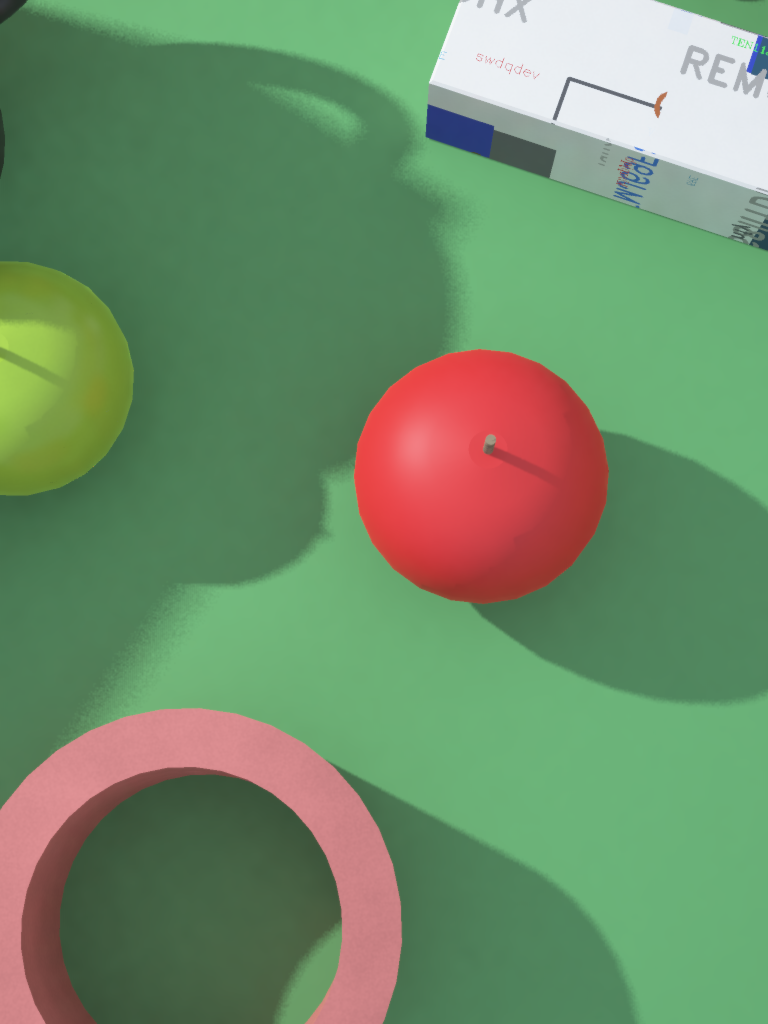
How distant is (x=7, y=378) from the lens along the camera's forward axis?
16.07 inches

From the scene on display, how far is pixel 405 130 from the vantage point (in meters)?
0.481

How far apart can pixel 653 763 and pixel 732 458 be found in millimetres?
88

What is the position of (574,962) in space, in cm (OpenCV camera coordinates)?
(5.0, 11.9, 43.6)

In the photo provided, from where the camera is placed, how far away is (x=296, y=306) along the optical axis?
1.544 feet

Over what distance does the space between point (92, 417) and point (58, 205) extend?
0.087 meters

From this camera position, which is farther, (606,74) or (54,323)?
(606,74)

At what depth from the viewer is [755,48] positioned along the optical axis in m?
0.447

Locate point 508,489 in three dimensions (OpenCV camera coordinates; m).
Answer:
(0.030, -0.005, 0.400)

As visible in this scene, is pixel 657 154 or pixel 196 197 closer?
pixel 657 154

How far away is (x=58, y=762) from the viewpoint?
1.306 feet

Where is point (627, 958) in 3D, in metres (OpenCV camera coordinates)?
(0.064, 0.118, 0.436)

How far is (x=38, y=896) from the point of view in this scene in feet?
1.335

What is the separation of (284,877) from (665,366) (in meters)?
0.177

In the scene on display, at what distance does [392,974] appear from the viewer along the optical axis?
15.30 inches

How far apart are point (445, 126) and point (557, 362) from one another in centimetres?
7.4

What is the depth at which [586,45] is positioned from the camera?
0.447 metres

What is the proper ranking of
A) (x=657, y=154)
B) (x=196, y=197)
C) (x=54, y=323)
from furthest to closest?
(x=196, y=197) > (x=657, y=154) > (x=54, y=323)

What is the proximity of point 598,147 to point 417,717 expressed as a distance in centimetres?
16.2

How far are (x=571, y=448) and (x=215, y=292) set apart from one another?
0.124m

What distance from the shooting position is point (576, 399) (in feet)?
1.373

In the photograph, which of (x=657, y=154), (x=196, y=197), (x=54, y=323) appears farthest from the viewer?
(x=196, y=197)
